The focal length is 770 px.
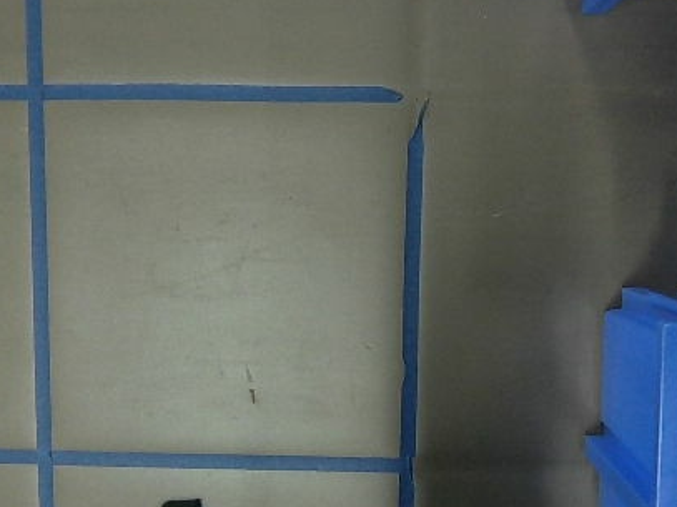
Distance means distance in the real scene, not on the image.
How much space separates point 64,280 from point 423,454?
258 mm

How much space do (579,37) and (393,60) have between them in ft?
0.374

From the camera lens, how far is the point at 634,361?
41.4 cm

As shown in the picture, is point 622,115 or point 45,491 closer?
point 622,115

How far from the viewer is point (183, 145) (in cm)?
49.0

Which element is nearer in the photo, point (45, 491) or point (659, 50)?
point (659, 50)

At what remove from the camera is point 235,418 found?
0.502m

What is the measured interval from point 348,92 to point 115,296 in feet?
0.650

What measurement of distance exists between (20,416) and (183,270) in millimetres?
148

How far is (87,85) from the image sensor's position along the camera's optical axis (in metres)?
0.491

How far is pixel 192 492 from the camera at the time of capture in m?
0.508

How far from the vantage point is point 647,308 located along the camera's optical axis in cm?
43.0

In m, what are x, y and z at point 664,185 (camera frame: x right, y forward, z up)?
(0.202, 0.471, 0.042)

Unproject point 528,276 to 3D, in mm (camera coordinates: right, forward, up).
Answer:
(120, 481, -15)

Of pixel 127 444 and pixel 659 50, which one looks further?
pixel 127 444

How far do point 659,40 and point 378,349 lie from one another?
0.843ft

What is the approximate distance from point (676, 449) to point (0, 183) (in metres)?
0.424

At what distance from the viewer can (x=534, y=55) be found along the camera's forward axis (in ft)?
1.544

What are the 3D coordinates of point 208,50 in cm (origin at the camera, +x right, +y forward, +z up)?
(-8.0, 48.4, 12.6)

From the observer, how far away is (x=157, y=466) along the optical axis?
0.508 m

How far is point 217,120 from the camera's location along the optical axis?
487mm
